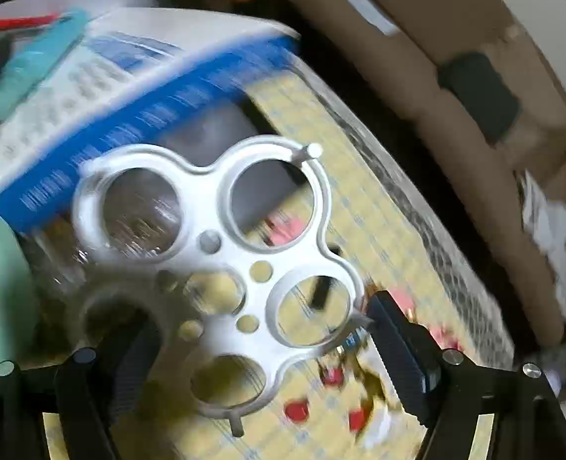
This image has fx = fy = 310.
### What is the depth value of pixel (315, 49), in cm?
It's about 84.8 centimetres away.

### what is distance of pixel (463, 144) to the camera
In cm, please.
Pixel (463, 144) sits about 80.3 centimetres away.

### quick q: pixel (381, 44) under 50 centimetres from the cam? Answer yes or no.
No

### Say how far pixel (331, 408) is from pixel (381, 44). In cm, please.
Around 92.4 centimetres, point to point.

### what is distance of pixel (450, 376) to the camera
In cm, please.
Roughly 6.7 centimetres.

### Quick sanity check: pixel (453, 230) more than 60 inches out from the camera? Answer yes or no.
No

